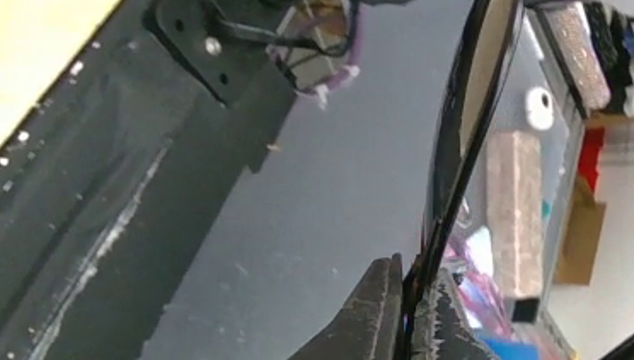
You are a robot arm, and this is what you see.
[request] Can you see whether the spot at pixel (96,359) or the spot at pixel (472,104) is farther from the camera?
[reply] The spot at pixel (96,359).
[request] Which one is more in the foreground, the spot at pixel (36,243) or the spot at pixel (222,348)?
[reply] The spot at pixel (36,243).
[request] For this image, determine the depth of the spot at pixel (311,0). A rough figure will do.
[reply] 20 inches.
[request] If you measured from the camera, would the spot at pixel (578,287) or the spot at pixel (169,251) be closer?
[reply] The spot at pixel (169,251).
[request] What is the direct line distance between the spot at pixel (169,251) and the spot at pixel (222,348)? A rough figure will do.
[reply] 3 inches.
